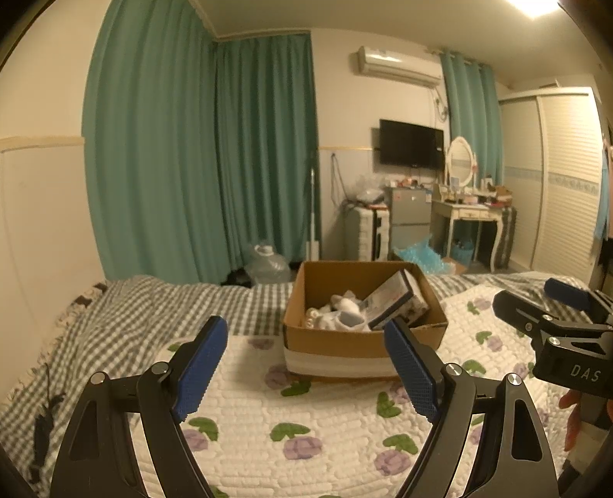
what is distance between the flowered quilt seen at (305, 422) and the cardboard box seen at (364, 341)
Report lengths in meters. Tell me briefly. Somewhere around 0.14m.
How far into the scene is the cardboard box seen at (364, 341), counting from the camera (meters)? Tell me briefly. Its depth is about 0.26m.
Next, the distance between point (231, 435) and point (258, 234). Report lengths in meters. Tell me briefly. approx 2.11m
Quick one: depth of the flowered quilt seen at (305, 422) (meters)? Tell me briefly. Estimated at 0.25m.
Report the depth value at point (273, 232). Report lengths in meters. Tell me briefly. That's 2.28m.
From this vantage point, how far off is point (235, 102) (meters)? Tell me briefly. 1.85m, roughly.
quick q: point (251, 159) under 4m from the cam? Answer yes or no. yes
